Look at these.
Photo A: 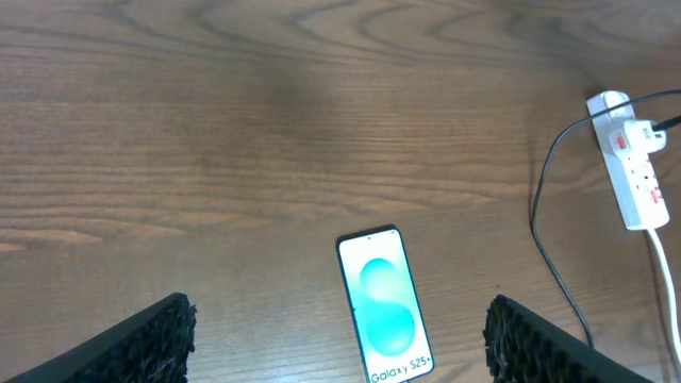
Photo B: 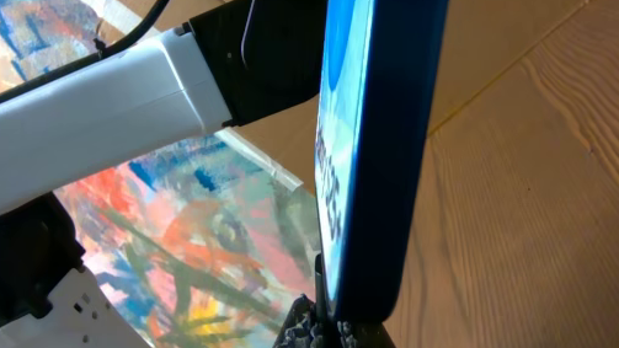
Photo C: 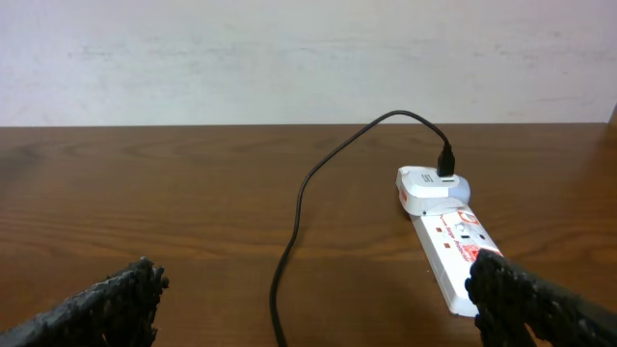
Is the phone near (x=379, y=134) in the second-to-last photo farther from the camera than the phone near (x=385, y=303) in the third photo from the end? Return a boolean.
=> false
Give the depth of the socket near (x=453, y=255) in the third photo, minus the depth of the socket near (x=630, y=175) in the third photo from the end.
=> -198 mm
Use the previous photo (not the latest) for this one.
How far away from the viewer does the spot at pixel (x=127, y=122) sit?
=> 212 mm
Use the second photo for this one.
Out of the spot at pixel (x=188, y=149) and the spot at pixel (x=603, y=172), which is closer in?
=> the spot at pixel (x=603, y=172)
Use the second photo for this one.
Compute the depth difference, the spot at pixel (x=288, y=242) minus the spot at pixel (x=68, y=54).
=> 170 mm
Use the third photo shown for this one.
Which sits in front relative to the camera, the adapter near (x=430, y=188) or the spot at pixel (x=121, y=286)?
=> the spot at pixel (x=121, y=286)
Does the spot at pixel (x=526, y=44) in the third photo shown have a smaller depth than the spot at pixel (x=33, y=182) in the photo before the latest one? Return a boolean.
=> false
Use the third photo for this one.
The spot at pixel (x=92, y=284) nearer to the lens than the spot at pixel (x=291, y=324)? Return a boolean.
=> false
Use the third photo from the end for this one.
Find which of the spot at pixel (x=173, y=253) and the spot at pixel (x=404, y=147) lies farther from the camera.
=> the spot at pixel (x=404, y=147)
